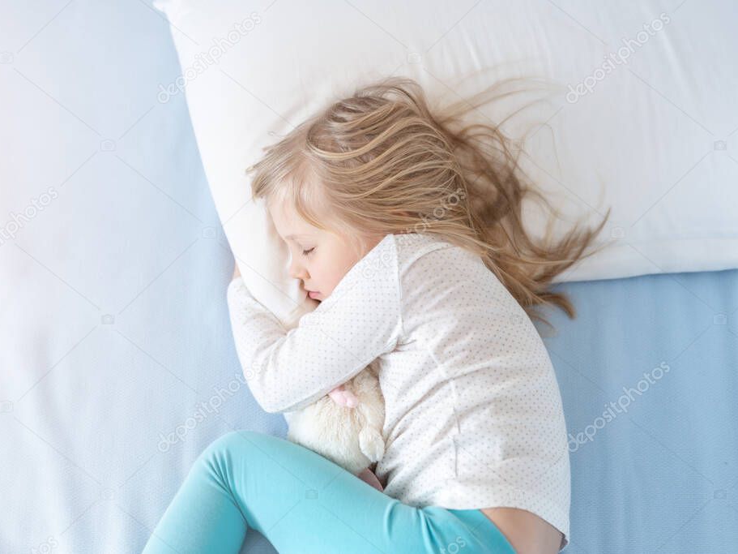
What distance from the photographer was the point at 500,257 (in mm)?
1133

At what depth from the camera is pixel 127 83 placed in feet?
4.48

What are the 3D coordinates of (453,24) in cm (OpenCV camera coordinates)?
(13, -38, 119)

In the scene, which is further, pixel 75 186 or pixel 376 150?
pixel 75 186

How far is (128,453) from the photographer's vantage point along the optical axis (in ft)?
3.51

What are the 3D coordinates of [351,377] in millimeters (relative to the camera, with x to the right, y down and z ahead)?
(-23, 131, 1014)

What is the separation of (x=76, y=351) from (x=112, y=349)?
50mm

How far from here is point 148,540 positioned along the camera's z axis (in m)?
0.99

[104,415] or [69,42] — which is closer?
[104,415]

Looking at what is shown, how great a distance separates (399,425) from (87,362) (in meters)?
0.47

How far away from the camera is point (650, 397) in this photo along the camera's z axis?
44.8 inches

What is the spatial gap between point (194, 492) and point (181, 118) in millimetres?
658

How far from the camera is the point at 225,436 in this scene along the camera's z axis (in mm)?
1022

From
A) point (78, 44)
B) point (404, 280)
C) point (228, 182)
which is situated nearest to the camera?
point (404, 280)

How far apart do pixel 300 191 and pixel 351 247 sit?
0.10 metres

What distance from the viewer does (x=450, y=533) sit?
89 cm

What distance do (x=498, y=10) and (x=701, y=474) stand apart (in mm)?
744

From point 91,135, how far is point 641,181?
2.92 feet

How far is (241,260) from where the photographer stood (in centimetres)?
113

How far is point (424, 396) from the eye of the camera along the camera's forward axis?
0.97 meters

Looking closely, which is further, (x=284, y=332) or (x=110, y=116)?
(x=110, y=116)

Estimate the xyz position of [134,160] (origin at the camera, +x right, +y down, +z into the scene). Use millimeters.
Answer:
(-390, -194, 1296)

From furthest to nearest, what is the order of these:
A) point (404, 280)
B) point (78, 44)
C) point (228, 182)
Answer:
point (78, 44)
point (228, 182)
point (404, 280)
